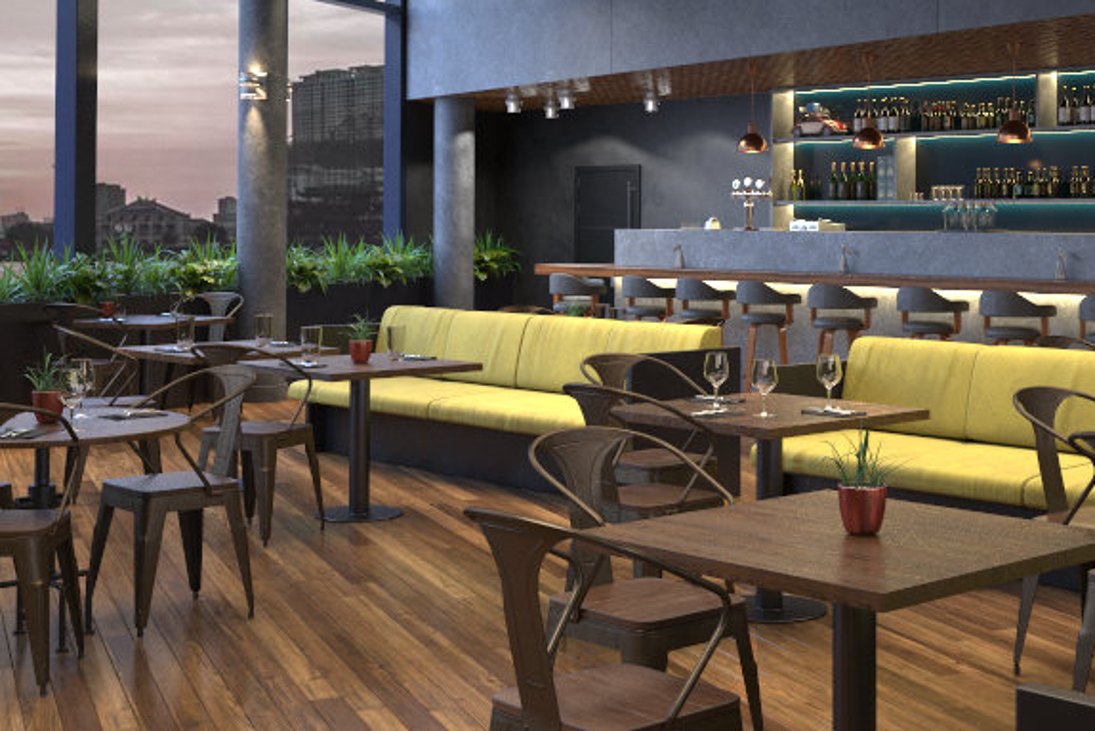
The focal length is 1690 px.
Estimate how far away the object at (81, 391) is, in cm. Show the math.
Opposite edges: (72, 356), (72, 420)
Actual span ≈ 23.4 cm
Span in the image = 420 − 356 = 64 px
Depth = focal length × actual span / span in the image = 1690 × 23.4 / 64 = 617.9 cm
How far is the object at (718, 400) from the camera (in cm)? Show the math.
Opposite edges: (677, 401), (745, 398)
Actual span ≈ 26.8 cm
Span in the image = √((745 − 677)² + (401 − 398)²) = 68 px
Depth = focal length × actual span / span in the image = 1690 × 26.8 / 68 = 666.1 cm
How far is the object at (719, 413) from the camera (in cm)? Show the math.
Opposite edges: (689, 415), (741, 409)
Actual span ≈ 19.2 cm
Span in the image = √((741 − 689)² + (415 − 409)²) = 52 px
Depth = focal length × actual span / span in the image = 1690 × 19.2 / 52 = 624.0 cm
